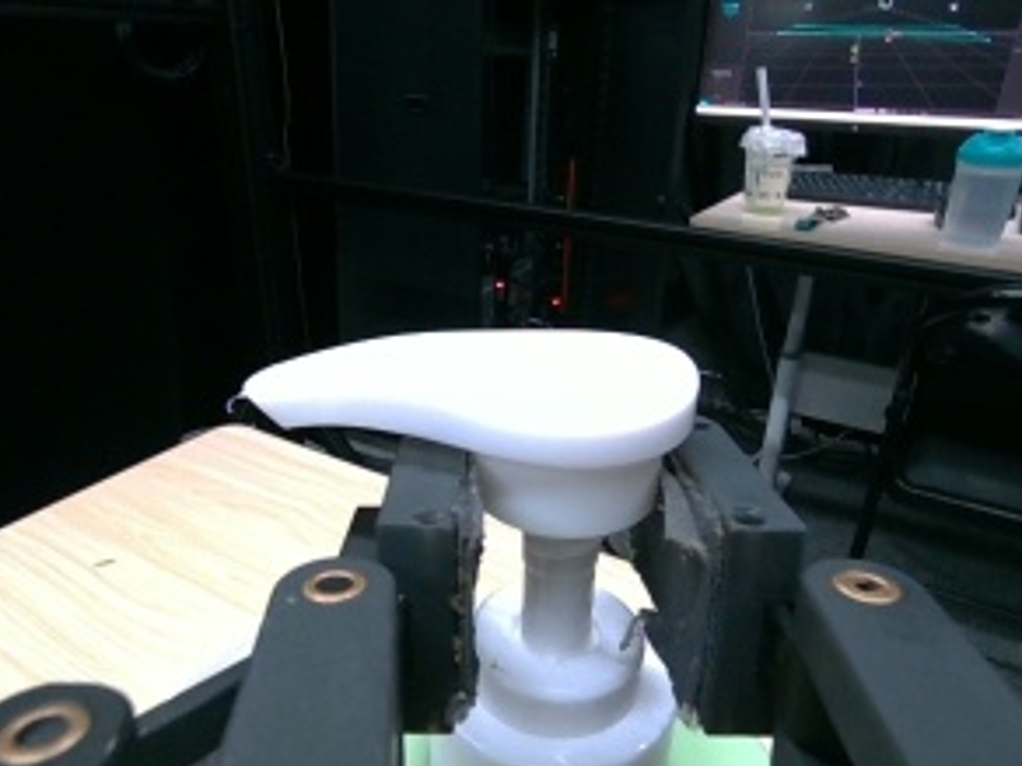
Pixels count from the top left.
Do you think the collar or the bottle is closer to the camera?
Answer:
The collar
If I'm looking through this camera, how far away is the cup?
Answer:
Roughly 1228 mm
Actual length of the bottle, please.
Answer:
Roughly 145 mm
